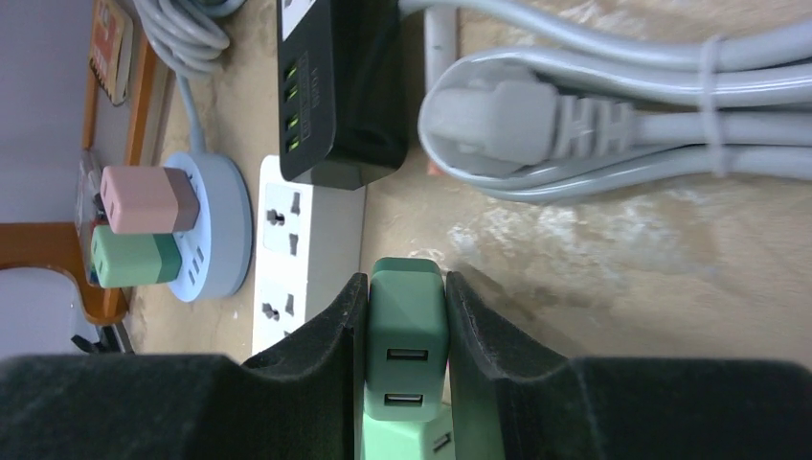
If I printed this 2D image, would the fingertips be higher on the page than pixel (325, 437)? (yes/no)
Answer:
Yes.
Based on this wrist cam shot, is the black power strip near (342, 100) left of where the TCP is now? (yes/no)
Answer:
yes
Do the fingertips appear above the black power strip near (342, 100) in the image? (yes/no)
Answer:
No.
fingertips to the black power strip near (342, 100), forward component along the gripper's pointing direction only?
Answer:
Approx. 42 mm.
